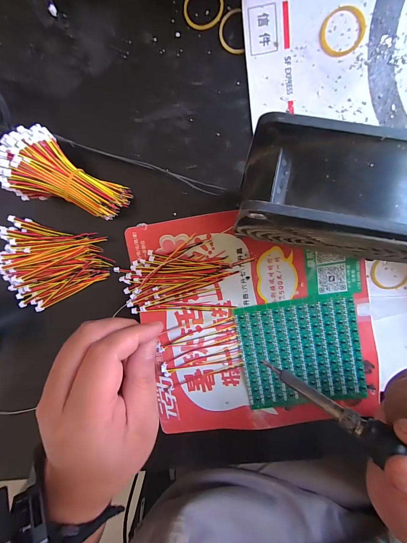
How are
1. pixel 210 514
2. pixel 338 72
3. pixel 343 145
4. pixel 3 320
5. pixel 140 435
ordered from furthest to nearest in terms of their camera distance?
1. pixel 3 320
2. pixel 210 514
3. pixel 338 72
4. pixel 140 435
5. pixel 343 145

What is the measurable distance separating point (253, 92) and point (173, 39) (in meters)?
0.077

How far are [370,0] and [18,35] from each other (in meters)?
0.276

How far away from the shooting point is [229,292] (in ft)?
0.765

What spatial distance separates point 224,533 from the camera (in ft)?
0.845

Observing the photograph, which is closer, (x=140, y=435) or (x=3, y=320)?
(x=140, y=435)

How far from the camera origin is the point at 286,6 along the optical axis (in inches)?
7.73

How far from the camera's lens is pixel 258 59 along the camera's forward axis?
20.7 cm

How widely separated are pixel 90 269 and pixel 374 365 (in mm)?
260

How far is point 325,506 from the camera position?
10.56 inches

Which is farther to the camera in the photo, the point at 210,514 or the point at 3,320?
the point at 3,320

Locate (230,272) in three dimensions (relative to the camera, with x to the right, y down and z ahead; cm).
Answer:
(2.3, 0.1, 22.4)

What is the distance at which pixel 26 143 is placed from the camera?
190mm

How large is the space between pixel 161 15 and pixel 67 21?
78mm

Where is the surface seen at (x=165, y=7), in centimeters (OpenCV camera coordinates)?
(-3.0, -20.8, 20.9)

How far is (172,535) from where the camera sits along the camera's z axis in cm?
24.1

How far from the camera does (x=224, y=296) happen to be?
0.769 feet

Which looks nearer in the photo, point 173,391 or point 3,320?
point 173,391

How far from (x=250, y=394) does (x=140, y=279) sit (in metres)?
0.144

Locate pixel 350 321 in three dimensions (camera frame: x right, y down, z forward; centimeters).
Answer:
(12.3, 4.2, 22.2)

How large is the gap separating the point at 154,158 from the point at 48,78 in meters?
0.110

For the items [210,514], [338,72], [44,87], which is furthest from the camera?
[210,514]

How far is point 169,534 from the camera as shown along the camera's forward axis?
0.241 m
